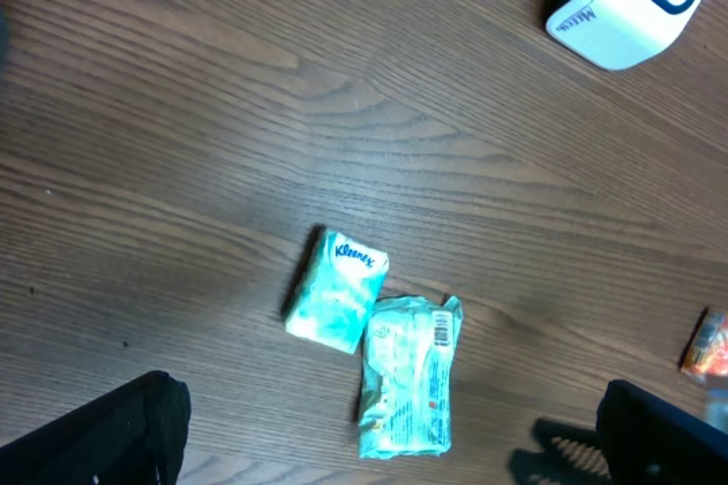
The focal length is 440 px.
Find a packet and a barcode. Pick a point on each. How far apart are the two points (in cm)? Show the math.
Packet: pixel (411, 329), depth ≈ 32.2 cm
Barcode: pixel (442, 318), depth ≈ 33.1 cm
Offset across the image ≈ 2.5 cm
Depth offset = 33.1 - 32.2 = 0.9 cm
Straight-line distance = sqrt(offset across the image^2 + depth offset^2) = sqrt(2.5^2 + 0.9^2) = 2.7 cm
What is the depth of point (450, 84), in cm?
34.1
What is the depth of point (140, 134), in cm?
27.4
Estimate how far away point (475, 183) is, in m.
0.356
